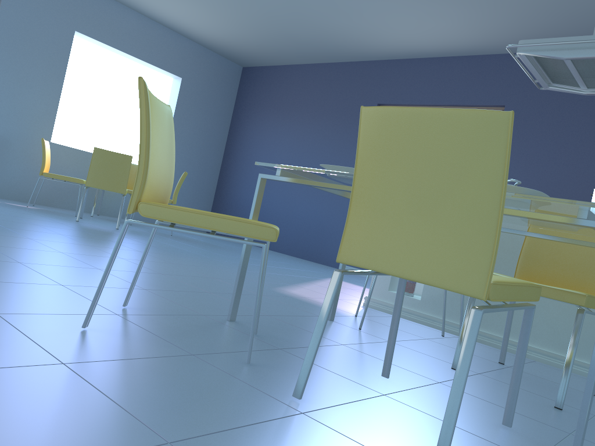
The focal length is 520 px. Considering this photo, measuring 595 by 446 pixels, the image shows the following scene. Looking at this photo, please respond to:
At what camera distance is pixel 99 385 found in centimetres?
103

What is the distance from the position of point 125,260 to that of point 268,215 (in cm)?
403

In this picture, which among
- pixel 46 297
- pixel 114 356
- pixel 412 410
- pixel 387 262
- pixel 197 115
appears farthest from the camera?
pixel 197 115

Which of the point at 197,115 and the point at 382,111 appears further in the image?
the point at 197,115

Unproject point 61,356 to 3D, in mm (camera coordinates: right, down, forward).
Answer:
(-523, 297, 1141)

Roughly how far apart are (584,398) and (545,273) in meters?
1.05

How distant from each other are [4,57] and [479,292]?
568cm

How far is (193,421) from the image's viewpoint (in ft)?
3.13

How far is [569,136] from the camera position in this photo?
4.62 meters

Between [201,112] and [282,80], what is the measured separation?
1214 mm

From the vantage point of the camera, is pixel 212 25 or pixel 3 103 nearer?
pixel 3 103

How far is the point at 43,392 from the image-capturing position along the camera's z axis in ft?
3.08

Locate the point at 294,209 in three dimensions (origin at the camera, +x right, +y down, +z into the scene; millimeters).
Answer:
(-33, -166, 6557)

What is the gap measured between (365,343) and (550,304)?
3.56 feet

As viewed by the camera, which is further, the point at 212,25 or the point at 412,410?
the point at 212,25

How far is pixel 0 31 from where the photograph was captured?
518 centimetres

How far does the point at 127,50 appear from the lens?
20.4ft

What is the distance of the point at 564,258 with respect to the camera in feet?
6.79

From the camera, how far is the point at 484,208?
103 centimetres

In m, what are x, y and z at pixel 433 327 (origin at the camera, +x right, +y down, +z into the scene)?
(0.76, 0.58, 2.86)

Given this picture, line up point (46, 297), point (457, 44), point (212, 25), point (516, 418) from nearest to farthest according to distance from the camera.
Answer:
point (516, 418), point (46, 297), point (457, 44), point (212, 25)

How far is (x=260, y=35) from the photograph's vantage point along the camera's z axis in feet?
20.0

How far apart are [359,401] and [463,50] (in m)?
4.80
